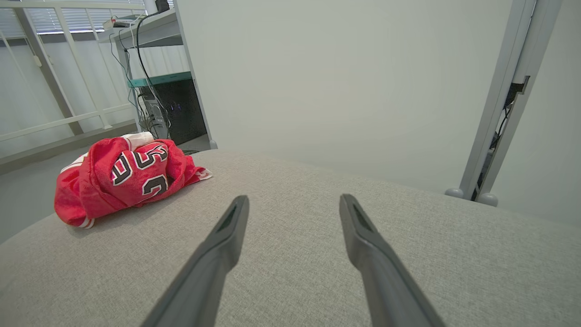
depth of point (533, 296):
0.17 m.
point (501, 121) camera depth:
0.46 m.
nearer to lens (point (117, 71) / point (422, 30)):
Point (422, 30).
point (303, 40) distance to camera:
0.61 m.
